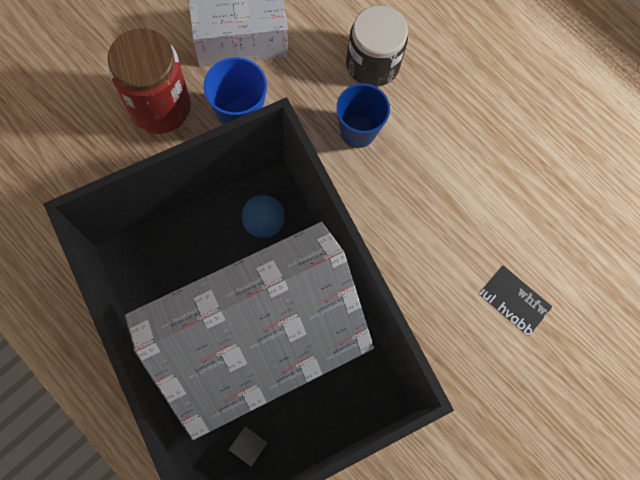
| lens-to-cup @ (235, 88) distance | 98.6 centimeters |
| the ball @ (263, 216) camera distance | 91.2 centimeters |
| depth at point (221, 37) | 96.2 centimeters |
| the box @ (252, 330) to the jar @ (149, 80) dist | 35.4 centimeters |
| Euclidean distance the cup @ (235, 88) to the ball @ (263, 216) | 19.9 centimeters |
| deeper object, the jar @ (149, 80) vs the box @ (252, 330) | the jar |
